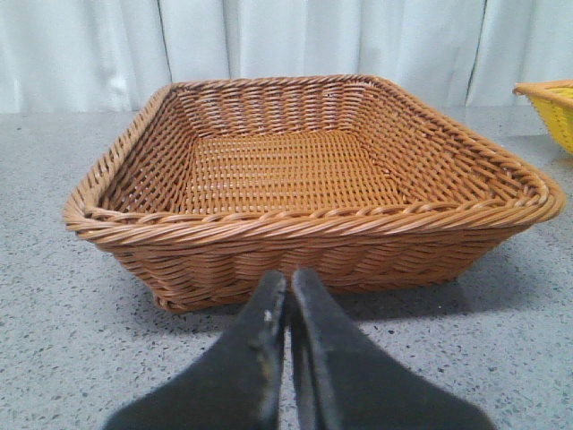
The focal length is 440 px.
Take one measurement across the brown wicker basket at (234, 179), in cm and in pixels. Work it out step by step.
Physical size ≈ 23.9 cm
Edge pixels: (65, 210), (519, 159)
Size in the image = √((519 − 65)² + (210 − 159)²) = 457 px
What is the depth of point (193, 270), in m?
0.212
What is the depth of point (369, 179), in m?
0.371
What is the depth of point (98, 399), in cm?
18.9
